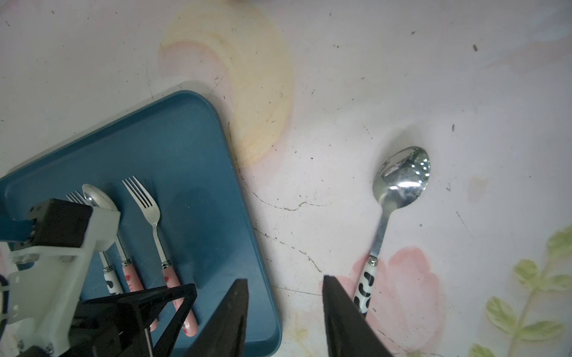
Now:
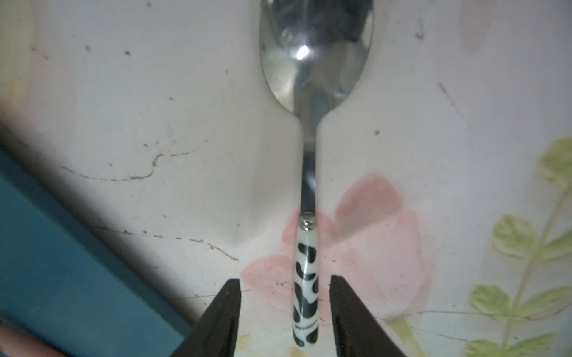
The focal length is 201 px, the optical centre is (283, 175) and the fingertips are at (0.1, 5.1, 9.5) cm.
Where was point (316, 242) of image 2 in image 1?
[375, 275]
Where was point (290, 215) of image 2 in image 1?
[361, 255]
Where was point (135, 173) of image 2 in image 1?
[288, 207]
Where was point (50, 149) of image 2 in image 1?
[253, 184]
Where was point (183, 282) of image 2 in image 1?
[281, 276]
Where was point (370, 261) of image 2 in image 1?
[403, 300]
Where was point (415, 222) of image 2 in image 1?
[436, 282]
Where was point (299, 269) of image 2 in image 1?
[361, 288]
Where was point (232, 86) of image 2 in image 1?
[353, 183]
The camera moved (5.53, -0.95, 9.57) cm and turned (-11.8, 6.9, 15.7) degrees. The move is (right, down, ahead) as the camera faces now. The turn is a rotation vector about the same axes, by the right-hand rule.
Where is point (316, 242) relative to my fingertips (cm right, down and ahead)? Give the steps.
Match in image 1: (375, 275)
Lens distortion: small
With the camera's turn undone = (375, 275) rotated by (11.8, -6.9, -15.7) degrees = (358, 203)
Shift in x = 358 - 316 = 42 px
Pixels from centre = 358 - 283 = 75 px
Depth = (focal length * move right - pixels from centre * move ahead) / shift = (201 * 5.53 - 75 * 9.57) / 42 = (1111.53 - 717.75) / 42 = 393.78 / 42 = 9.4 cm
Right of the camera: about 1.5 cm
Down from the camera: about 2.9 cm
From the fingertips = (right, down, depth) - fingertips = (1.5, 2.9, 9.4) - (0.1, 5.1, 9.5) = (1.4, -2.2, -0.1) cm
If I closed now, would that point be between the fingertips? no
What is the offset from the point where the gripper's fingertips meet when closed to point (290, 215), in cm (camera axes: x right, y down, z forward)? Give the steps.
Match in image 1: (361, 255)
Lens distortion: small
With the camera's turn undone = (361, 255) rotated by (11.8, -6.9, -15.7) degrees = (343, 190)
Shift in x = 343 - 290 = 53 px
Pixels from centre = 343 - 283 = 60 px
Depth = (focal length * move right - pixels from centre * move ahead) / shift = (201 * 5.53 - 60 * 9.57) / 53 = (1111.53 - 574.2) / 53 = 537.33 / 53 = 10.1 cm
Right of the camera = (x - centre x) * depth / focal length = (290 - 283) * 10.1 / 201 = 0.4 cm
Down from the camera = (y - centre y) * depth / focal length = (215 - 175) * 10.1 / 201 = 2.0 cm
From the fingertips = (right, down, depth) - fingertips = (0.4, 2.0, 10.1) - (0.1, 5.1, 9.5) = (0.3, -3.1, 0.6) cm
If I closed now, would that point be between the fingertips? no
